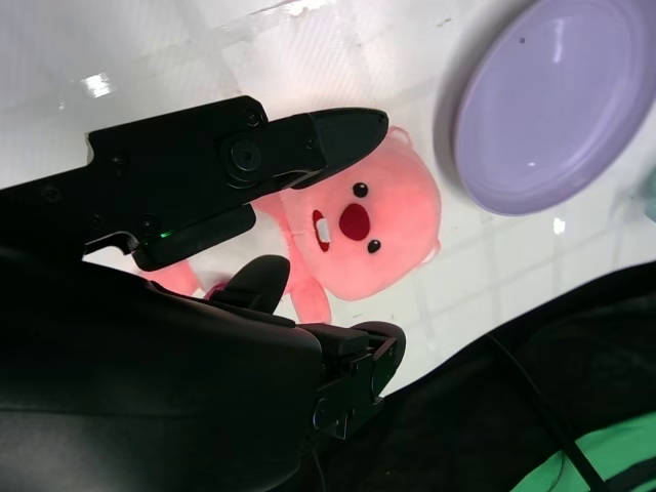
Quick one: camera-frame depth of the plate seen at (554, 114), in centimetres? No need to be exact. 36 cm
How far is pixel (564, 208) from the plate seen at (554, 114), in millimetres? 127 mm
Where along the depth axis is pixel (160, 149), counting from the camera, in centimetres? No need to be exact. 7 cm
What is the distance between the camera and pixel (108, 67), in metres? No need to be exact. 0.24 m
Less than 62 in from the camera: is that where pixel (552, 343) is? yes
